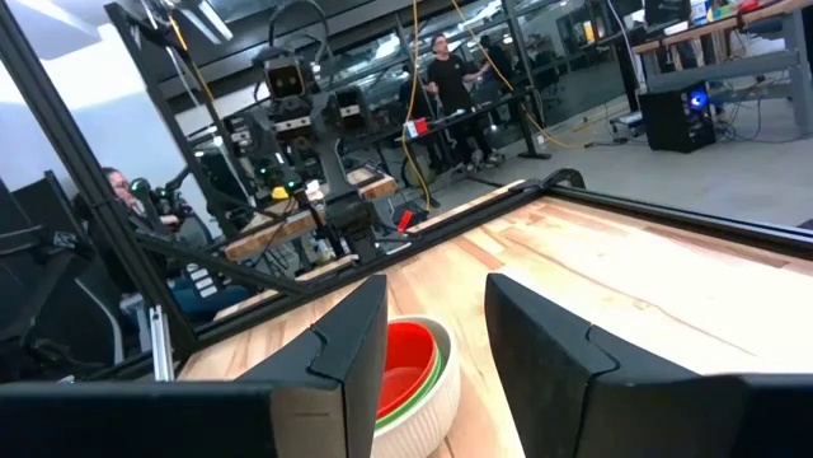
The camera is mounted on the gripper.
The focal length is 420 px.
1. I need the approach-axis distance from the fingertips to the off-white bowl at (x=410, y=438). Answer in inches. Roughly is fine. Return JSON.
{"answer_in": 5}
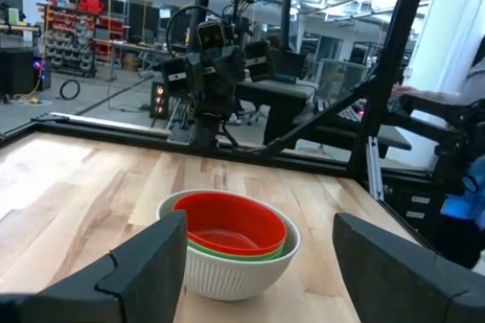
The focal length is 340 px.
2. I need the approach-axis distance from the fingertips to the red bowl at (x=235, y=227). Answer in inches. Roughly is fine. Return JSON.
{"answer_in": 10}
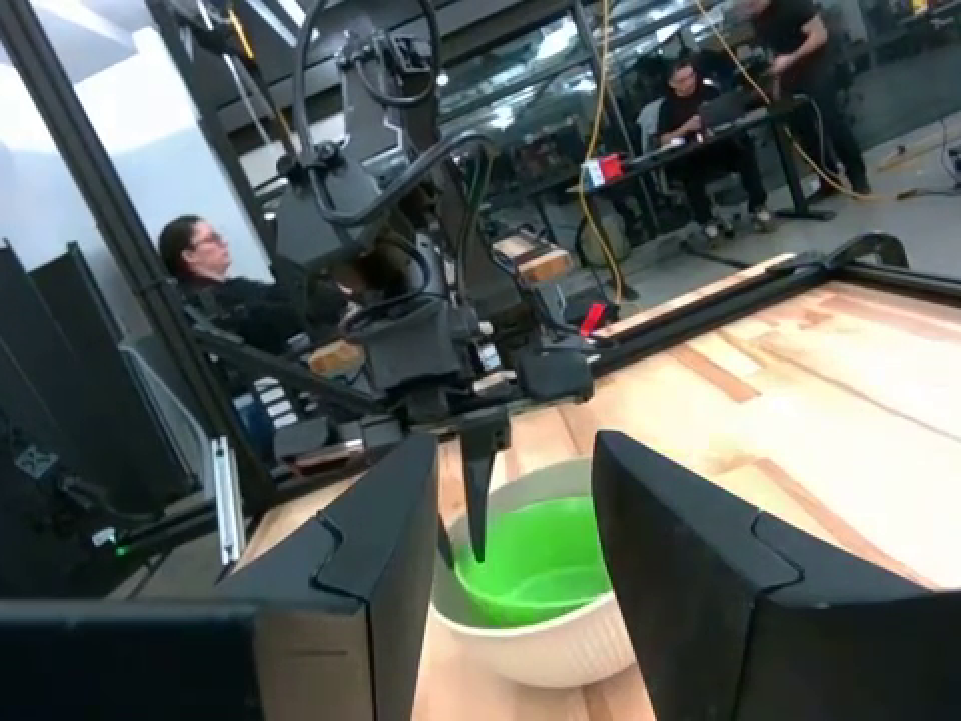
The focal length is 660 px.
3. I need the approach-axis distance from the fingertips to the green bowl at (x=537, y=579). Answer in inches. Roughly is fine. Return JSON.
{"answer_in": 9}
